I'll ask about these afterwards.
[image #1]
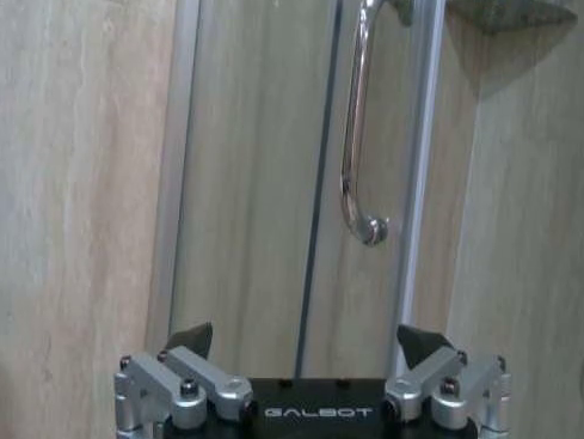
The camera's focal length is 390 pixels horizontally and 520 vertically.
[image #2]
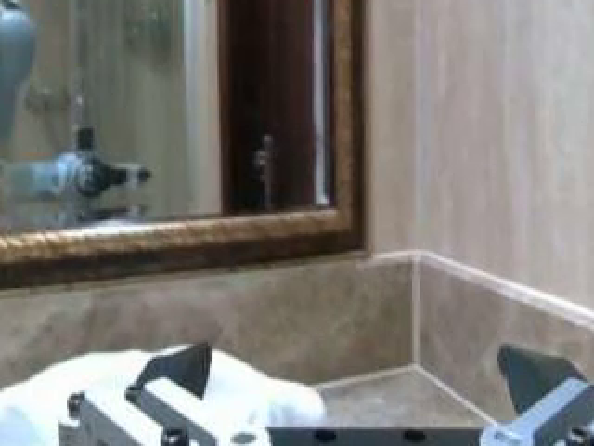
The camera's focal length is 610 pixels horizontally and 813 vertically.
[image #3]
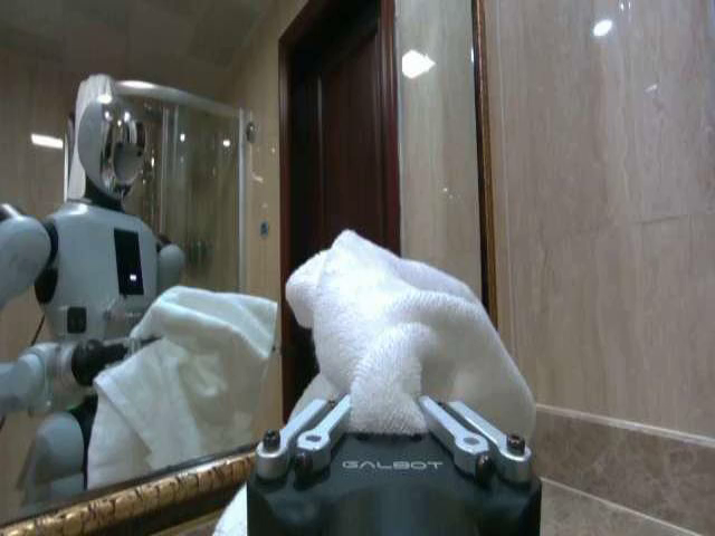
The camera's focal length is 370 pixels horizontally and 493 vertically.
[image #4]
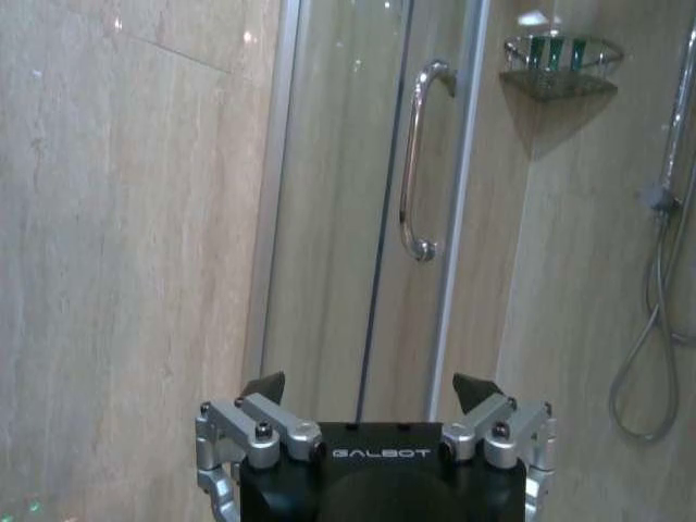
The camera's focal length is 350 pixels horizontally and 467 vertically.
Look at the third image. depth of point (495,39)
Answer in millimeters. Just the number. 910
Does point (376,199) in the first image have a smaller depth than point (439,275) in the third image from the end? Yep
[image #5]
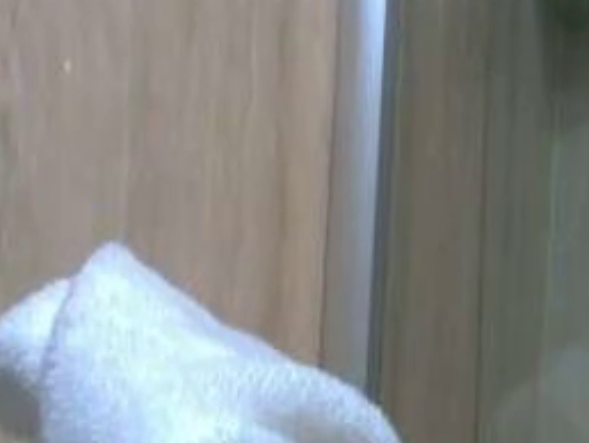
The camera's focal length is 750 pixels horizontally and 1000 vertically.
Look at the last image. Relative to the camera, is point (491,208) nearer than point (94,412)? Nope
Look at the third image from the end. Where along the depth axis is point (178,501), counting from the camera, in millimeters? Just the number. 361
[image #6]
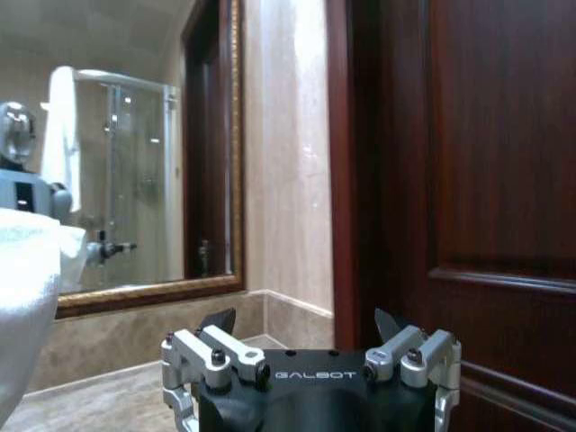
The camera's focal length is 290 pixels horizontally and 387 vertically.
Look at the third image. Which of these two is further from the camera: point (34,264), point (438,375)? point (34,264)
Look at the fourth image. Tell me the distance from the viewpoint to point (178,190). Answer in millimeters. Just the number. 621
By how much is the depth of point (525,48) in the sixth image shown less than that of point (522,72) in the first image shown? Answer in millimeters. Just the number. 508
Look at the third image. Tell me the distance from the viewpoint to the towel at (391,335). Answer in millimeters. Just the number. 170
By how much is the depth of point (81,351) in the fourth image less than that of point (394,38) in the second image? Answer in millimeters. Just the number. 203
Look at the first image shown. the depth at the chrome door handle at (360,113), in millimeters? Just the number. 282
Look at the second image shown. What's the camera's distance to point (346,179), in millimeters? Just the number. 745
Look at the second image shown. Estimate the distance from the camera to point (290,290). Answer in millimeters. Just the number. 739
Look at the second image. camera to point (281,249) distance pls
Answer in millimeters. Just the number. 731
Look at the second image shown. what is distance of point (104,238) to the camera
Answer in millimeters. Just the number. 655
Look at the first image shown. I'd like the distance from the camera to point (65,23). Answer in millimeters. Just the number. 526
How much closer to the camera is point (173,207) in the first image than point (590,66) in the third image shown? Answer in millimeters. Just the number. 131
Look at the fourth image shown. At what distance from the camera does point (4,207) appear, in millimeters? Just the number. 511
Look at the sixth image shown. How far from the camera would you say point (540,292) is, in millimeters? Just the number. 450
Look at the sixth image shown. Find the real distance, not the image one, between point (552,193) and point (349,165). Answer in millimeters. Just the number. 329
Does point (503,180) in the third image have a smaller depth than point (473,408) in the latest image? Nope
